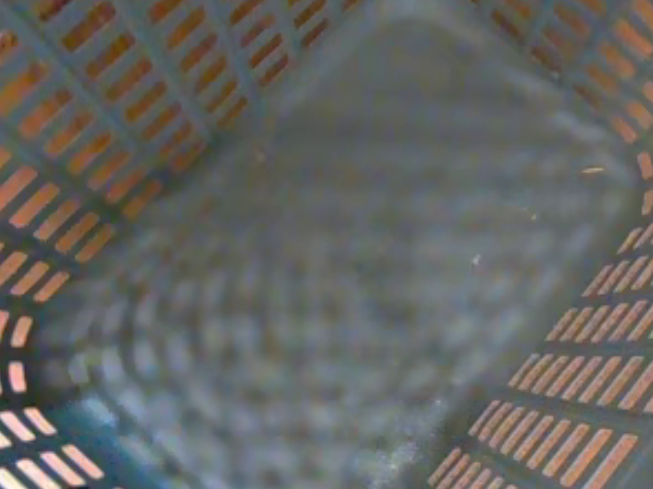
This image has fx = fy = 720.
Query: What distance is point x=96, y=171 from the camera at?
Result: approx. 403 millimeters
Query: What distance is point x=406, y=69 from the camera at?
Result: approx. 487 millimeters
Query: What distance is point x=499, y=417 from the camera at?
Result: approx. 394 millimeters
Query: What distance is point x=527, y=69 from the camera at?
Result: approx. 480 millimeters
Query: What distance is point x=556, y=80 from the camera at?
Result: approx. 473 millimeters
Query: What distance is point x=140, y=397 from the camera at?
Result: approx. 457 millimeters
